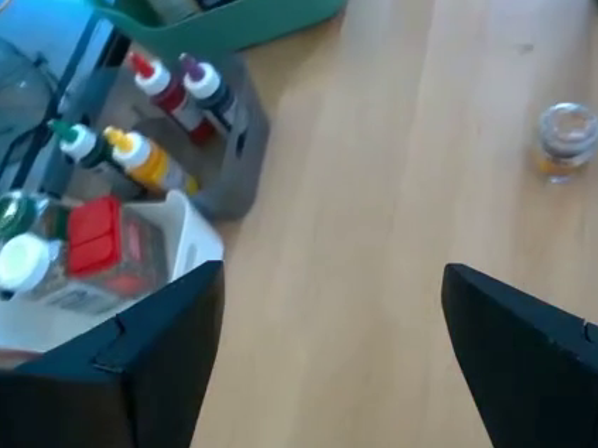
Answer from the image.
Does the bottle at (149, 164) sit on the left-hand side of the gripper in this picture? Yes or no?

yes

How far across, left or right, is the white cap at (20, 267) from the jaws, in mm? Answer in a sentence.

To line the gripper up with the white cap at (20, 267), it needs to move 212 millimeters to the left.

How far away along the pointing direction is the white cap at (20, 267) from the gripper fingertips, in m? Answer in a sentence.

The forward distance from the fingertips along the gripper's pointing direction to the white cap at (20, 267) is 0.205 meters.

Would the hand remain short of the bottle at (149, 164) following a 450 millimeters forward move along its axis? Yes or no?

no

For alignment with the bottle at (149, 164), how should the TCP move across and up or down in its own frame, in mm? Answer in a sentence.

The gripper should go 133 millimeters to the left and 49 millimeters down.

